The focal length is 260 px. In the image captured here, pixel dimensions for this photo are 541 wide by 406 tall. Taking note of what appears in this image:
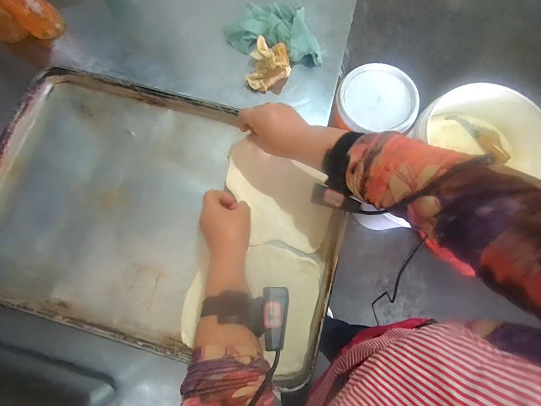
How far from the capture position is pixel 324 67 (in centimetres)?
53.0

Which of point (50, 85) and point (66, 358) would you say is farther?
point (50, 85)

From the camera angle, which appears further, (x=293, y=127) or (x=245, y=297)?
(x=293, y=127)

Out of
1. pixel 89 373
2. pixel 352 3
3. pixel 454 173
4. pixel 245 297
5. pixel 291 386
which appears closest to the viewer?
pixel 454 173

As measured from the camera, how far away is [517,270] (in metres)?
0.199

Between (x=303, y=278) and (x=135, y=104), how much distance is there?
0.438 metres

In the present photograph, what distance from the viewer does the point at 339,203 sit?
0.353 meters

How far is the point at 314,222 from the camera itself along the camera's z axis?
45.0cm

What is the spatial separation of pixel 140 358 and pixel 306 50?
0.625m

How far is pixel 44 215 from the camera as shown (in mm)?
445

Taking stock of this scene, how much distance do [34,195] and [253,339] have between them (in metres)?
0.450

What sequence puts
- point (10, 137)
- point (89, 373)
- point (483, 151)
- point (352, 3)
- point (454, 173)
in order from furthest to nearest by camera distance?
point (483, 151)
point (352, 3)
point (10, 137)
point (89, 373)
point (454, 173)

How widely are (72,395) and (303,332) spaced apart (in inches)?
13.01

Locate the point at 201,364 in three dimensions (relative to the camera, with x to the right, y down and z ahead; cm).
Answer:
(-6.8, 15.9, 25.6)

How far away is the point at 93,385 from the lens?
38.6cm

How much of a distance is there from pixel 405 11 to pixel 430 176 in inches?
68.22

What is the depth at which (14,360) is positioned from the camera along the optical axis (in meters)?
0.405

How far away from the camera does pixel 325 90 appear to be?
523mm

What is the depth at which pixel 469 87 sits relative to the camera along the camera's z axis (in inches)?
27.10

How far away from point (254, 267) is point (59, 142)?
1.374 ft

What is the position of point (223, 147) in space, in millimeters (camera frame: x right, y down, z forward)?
(-85, -100, 468)

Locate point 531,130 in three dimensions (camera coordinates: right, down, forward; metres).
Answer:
(0.655, -0.182, 0.654)

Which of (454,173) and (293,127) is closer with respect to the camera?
(454,173)
